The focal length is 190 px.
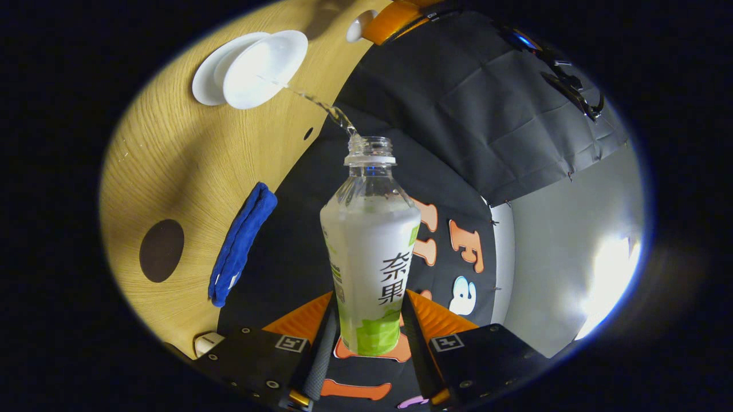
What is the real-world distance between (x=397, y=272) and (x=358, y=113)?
2.525 feet

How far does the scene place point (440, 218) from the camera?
2.719 feet

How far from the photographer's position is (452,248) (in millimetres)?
787

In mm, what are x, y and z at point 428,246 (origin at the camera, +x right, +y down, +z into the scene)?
(252, 169, 712)

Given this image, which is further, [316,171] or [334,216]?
[316,171]

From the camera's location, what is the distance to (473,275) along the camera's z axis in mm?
794

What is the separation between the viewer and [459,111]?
70.1 cm

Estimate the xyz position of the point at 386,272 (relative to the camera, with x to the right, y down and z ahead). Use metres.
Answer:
(0.011, 0.038, 0.094)

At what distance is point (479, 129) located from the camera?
0.745 m

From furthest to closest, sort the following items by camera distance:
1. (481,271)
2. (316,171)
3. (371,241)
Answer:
(481,271) > (316,171) > (371,241)

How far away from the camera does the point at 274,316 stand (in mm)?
380

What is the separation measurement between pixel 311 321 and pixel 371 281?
49 millimetres

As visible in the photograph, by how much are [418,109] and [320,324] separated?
0.911 m

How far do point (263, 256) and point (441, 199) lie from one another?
84.4cm

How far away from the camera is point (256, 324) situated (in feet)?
1.143

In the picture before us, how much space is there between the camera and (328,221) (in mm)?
92

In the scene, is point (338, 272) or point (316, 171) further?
point (316, 171)

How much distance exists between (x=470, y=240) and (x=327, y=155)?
0.874m

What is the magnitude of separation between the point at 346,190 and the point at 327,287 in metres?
0.477

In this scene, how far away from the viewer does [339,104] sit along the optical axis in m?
0.640

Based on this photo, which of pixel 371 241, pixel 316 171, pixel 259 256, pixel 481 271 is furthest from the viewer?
pixel 481 271

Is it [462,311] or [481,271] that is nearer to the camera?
[462,311]

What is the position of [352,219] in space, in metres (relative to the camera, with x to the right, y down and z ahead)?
(-0.007, 0.005, 0.085)
